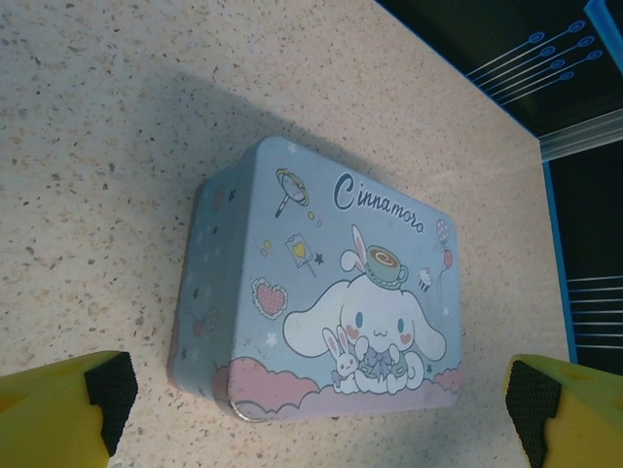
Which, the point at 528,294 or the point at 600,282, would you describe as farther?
the point at 600,282

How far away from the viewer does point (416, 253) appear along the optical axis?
0.792 feet

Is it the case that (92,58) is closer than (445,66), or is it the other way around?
(92,58)

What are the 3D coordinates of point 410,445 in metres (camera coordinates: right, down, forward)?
(0.083, 0.178, 0.316)

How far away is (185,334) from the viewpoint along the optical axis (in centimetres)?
19.3

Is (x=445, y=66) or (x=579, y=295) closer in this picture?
(x=445, y=66)

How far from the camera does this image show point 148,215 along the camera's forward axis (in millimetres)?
212

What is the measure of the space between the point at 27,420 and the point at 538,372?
3.81 inches

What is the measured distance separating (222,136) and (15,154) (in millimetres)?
114

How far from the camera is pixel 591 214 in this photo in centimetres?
66.3

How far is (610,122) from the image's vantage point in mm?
640

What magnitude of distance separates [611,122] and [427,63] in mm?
409

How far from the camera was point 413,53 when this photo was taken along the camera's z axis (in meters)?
0.45

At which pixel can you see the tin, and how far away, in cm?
(321,292), 18.5 cm

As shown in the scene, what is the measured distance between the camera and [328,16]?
1.160ft

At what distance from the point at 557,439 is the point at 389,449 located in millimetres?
261

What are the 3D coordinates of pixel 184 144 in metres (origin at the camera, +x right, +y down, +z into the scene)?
(-0.079, -0.055, 0.234)

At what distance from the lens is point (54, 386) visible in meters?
0.07
